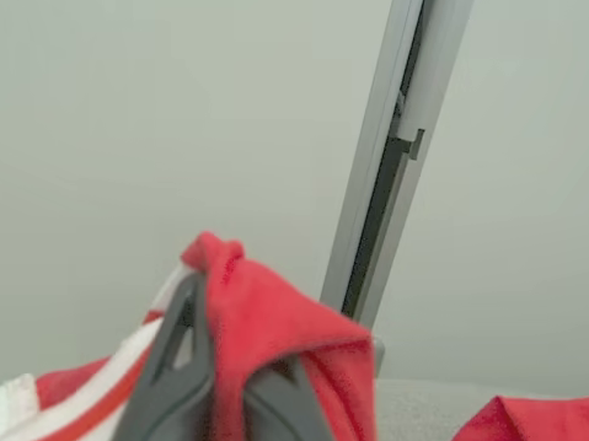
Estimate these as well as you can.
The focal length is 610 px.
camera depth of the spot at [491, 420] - 35 cm
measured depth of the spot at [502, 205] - 72 cm
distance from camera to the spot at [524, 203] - 72 cm
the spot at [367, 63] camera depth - 64 cm
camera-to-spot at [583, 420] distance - 33 cm
